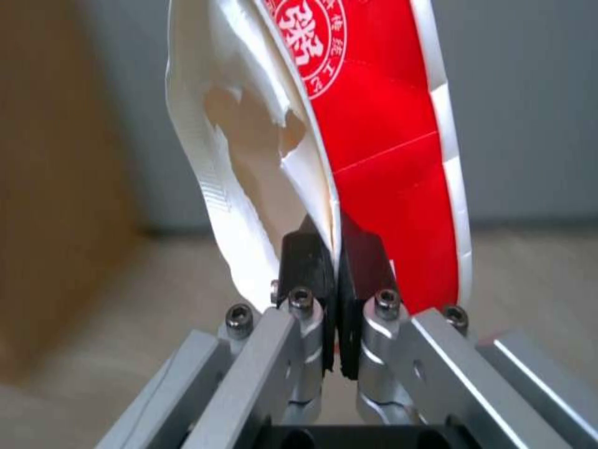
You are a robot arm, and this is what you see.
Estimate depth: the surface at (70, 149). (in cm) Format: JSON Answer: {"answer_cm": 49.7}
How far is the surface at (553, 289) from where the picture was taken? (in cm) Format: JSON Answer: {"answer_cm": 43.5}
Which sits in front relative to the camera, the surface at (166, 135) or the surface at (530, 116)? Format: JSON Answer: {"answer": "surface at (530, 116)"}
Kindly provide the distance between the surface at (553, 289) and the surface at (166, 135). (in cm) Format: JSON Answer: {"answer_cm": 66.1}
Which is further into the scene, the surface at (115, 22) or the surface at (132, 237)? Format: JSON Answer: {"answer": "surface at (132, 237)"}
